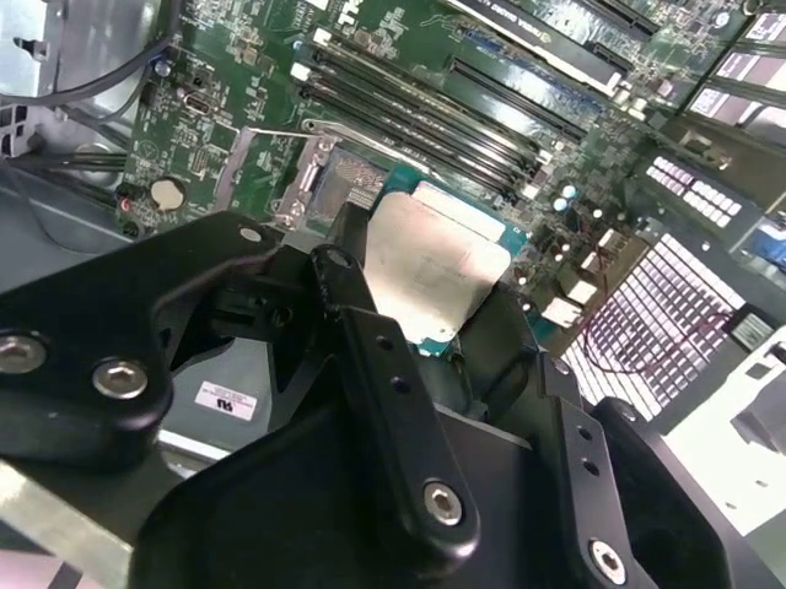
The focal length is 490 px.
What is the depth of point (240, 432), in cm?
24.8
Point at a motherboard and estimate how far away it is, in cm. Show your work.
Location: (283, 109)
Opposite edges: (132, 148), (644, 148)
Size in the image = 644 - 132 = 512 px
Physical size ≈ 31.8 cm
Depth = focal length × physical size / size in the image = 490 × 31.8 / 512 = 30.4 cm
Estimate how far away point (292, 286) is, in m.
0.11
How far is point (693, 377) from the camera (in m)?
0.22
